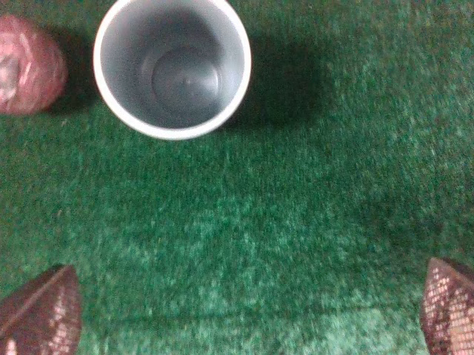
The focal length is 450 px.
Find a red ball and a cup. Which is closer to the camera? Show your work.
Red ball: pixel (26, 66), depth ~ 25.9 cm
Cup: pixel (172, 66), depth ~ 31.0 cm
Depths: 25.9 < 31.0
Closer to the camera: red ball
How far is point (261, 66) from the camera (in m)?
0.318
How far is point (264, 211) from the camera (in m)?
0.333
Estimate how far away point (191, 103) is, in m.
0.315
